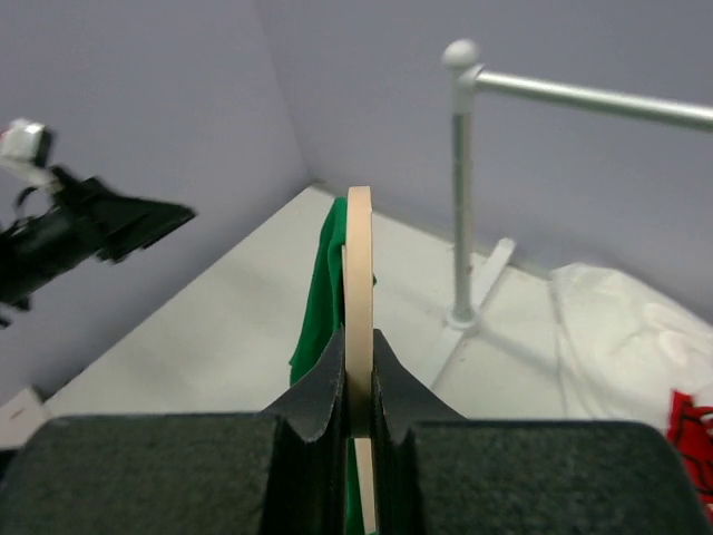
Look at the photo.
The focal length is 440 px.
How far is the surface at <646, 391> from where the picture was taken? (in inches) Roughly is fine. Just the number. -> 22
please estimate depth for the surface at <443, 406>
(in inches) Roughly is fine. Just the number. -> 3
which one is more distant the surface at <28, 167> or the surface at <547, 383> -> surface at <547, 383>
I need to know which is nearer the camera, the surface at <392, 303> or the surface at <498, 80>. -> surface at <498, 80>
